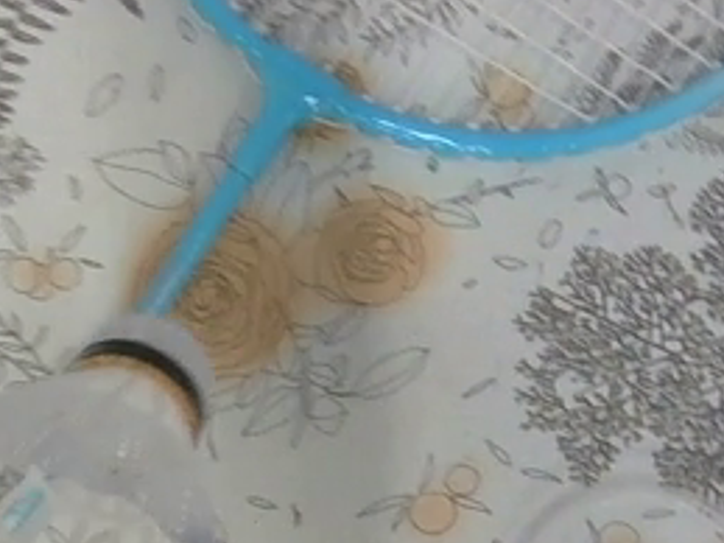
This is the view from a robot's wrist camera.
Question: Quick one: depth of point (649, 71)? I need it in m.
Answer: Its depth is about 0.285 m.

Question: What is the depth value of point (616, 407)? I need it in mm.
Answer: Estimated at 280 mm.

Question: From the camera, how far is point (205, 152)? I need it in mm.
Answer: I'd estimate 280 mm.

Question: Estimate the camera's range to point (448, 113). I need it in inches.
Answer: Depth: 11.2 in.

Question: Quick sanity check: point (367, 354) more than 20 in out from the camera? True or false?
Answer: false

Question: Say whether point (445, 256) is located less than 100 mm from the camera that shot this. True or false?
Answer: false

